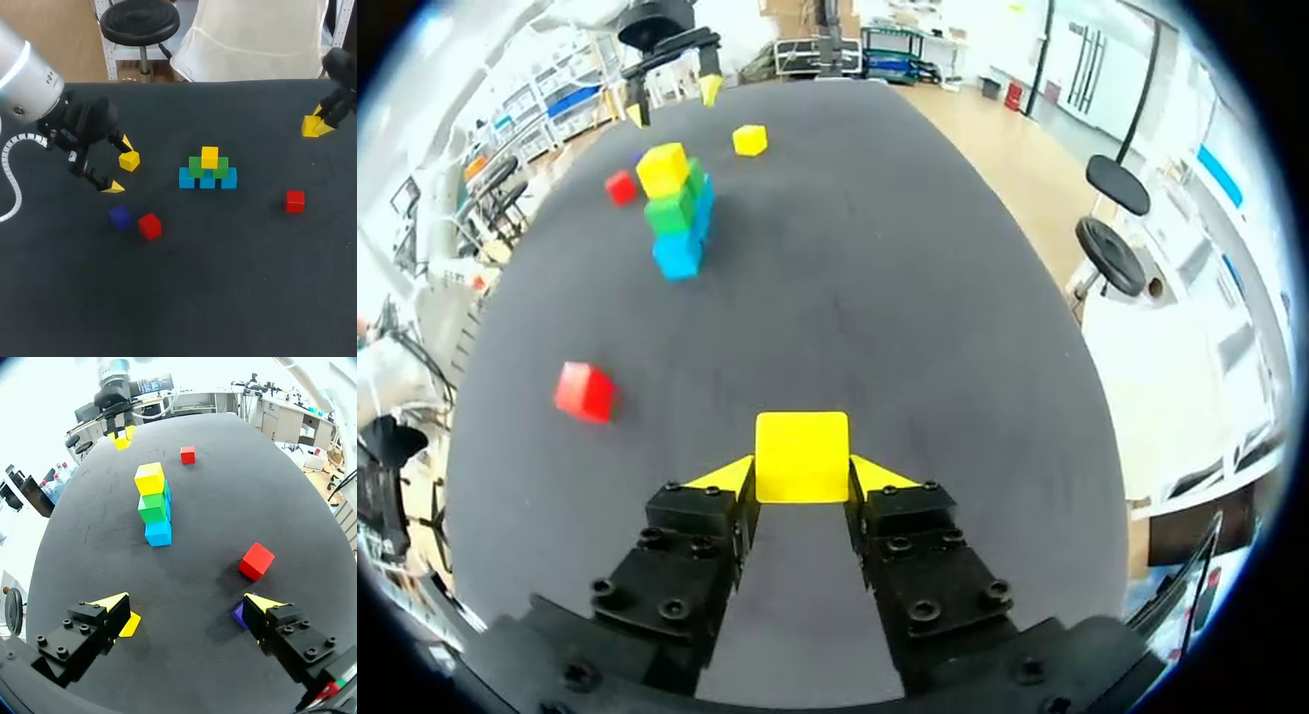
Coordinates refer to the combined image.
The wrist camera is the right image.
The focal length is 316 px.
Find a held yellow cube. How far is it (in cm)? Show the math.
Location: (802, 448)
Endpoints: (754, 458), (849, 458)
Apparent span = 849 - 754 = 95 px
True span ≈ 3.2 cm
Depth = focal length * true span / apparent span = 316 * 3.2 / 95 = 10.6 cm
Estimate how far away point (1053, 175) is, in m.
1.77
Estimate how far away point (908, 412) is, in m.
0.18
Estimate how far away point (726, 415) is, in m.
0.19
